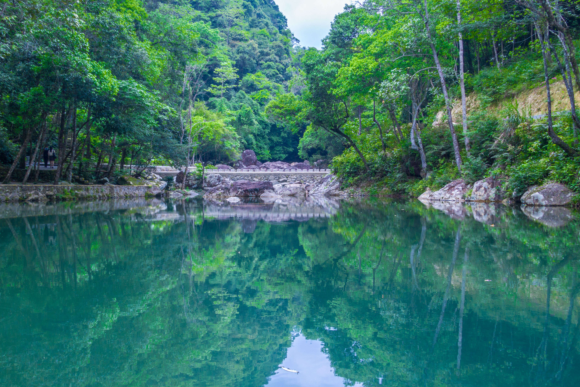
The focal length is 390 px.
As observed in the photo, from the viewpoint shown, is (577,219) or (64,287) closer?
(64,287)

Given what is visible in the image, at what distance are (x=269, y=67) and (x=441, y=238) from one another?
50.3m

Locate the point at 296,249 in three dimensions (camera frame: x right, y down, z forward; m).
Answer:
(0.09, 0.74, 5.29)

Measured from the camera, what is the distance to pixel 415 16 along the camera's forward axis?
48.9 ft

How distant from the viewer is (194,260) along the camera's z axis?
4512mm

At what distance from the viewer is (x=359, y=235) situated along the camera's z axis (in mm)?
6438

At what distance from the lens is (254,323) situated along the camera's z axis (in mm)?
2557

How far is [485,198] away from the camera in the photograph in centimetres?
1248

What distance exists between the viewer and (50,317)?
2444mm

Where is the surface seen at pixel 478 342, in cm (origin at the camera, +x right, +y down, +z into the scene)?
(98, 78, 211)

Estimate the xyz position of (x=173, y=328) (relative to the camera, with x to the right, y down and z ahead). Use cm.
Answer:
(-70, 81, 237)

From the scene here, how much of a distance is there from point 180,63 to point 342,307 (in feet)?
64.7

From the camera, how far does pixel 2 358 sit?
6.13 ft

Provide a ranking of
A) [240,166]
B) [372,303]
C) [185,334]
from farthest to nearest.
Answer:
[240,166] → [372,303] → [185,334]

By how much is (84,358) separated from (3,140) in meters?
16.4

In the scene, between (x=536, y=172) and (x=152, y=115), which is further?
(x=152, y=115)

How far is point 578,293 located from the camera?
2872mm

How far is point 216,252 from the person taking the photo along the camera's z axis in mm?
5091

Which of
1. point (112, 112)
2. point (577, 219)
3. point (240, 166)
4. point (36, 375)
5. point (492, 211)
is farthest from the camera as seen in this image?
point (240, 166)

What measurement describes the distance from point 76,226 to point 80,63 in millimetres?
6089

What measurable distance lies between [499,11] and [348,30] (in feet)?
40.3

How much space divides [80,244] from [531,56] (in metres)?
17.4
